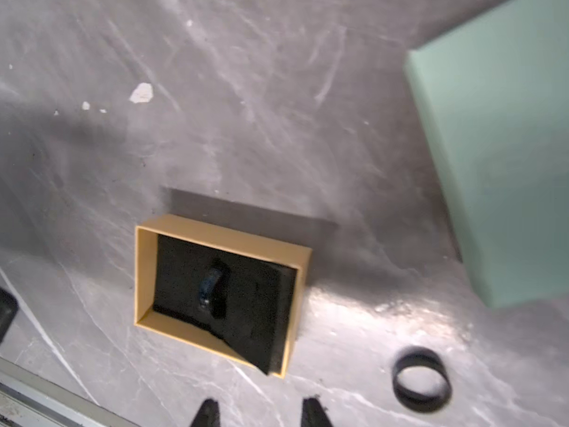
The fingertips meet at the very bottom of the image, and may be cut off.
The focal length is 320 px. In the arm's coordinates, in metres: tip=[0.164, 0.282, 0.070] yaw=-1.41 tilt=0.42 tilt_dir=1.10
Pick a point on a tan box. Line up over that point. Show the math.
Tan box: pixel (207, 235)
Where the gripper would land: (283, 349)
Gap right in the image: about -0.039 m
Gap up in the image: about 0.040 m
Image right, in the arm's axes = (cos(yaw), sin(yaw)) = (cos(-1.41), sin(-1.41)) = (0.160, -0.987)
Image up, in the arm's axes = (-sin(yaw), cos(yaw)) = (0.987, 0.160)
Move = gap right * image right + gap up * image up = -0.039 * (0.160, -0.987) + 0.040 * (0.987, 0.160) = (0.033, 0.045) m
New position = tip + move = (0.164, 0.282) + (0.033, 0.045) = (0.197, 0.327) m
Distance to move = sqrt(0.033^2 + 0.045^2) = 0.056 m
Lined up to begin with (within 0.02 m)? 0.056 >= 0.02, so no
